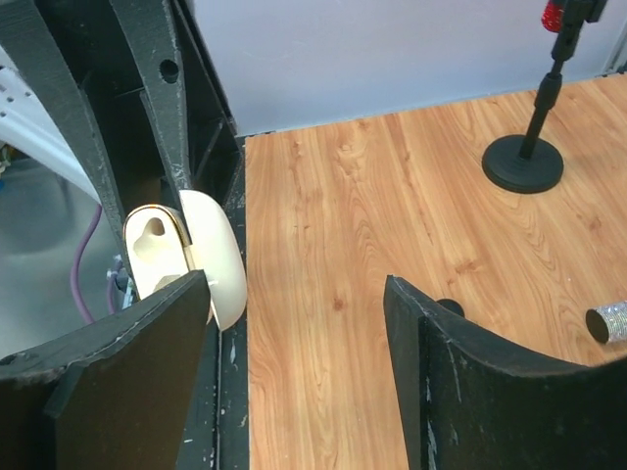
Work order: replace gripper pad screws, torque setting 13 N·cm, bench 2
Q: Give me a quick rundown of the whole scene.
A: A wrist-view camera looks over a wood-grain tabletop, with two dark gripper fingers at the bottom edge. A rounded white item with a hollow in it is on the left by a black frame, and a black stand with a round base is at the top right. A cylinder with a textured metallic side lies near the right edge.
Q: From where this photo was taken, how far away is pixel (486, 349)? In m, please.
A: 0.077 meters
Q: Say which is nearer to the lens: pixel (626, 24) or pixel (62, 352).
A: pixel (62, 352)
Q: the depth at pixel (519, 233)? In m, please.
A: 0.552 meters
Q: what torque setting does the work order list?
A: The listed torque setting is 13 N·cm.
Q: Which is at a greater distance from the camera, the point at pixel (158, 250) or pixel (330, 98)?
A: pixel (330, 98)
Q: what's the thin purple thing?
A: It's a cable.
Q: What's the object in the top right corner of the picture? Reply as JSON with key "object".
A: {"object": "black stand with a round base"}
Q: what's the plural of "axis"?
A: The plural of "axis" is "axes".
